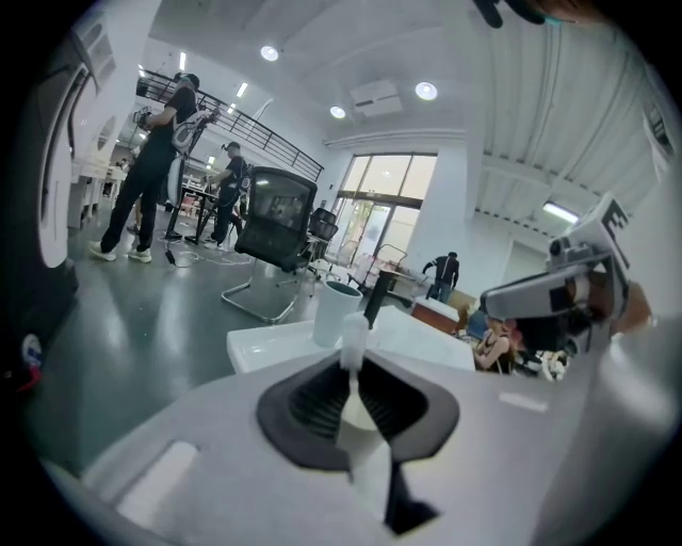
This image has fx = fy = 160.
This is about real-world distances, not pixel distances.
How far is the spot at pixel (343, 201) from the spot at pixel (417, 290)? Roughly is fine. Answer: 4.1 m
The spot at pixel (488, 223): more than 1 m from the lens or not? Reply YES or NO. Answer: YES
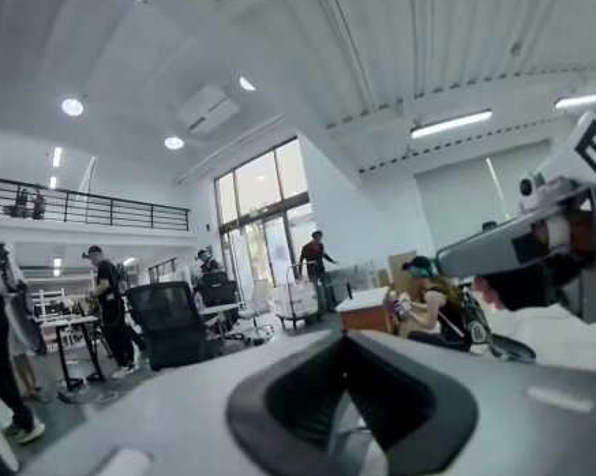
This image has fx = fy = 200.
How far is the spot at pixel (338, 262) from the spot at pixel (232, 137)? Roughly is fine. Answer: 4.6 m
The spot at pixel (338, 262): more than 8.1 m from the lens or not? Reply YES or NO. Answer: NO
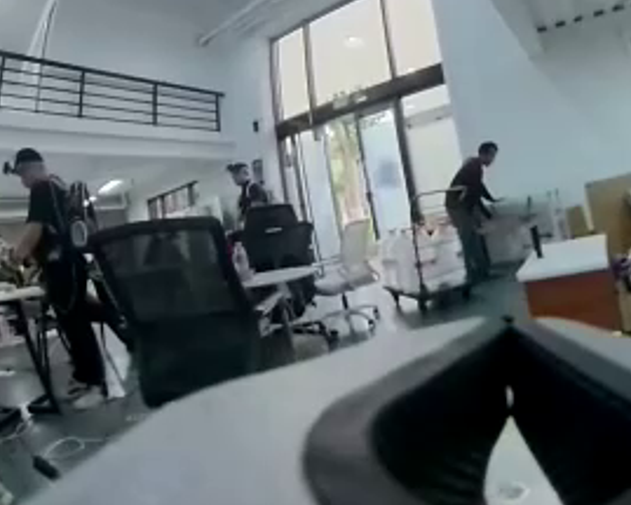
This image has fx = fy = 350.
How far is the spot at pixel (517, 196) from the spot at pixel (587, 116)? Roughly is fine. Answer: 1.3 m
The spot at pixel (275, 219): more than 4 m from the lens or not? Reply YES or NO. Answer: NO
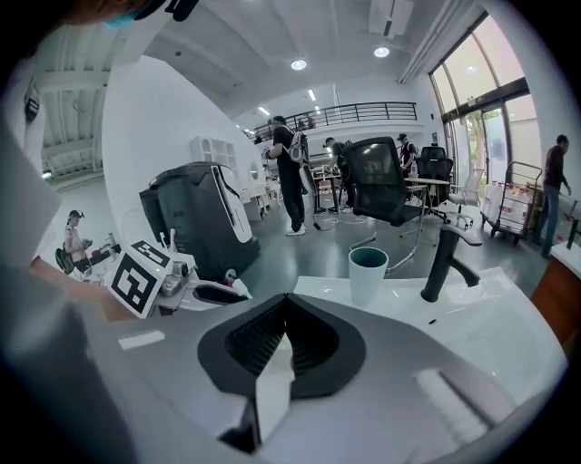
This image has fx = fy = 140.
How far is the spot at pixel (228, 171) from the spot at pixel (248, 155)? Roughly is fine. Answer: 3.0 m
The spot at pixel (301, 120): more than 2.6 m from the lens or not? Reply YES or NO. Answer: YES
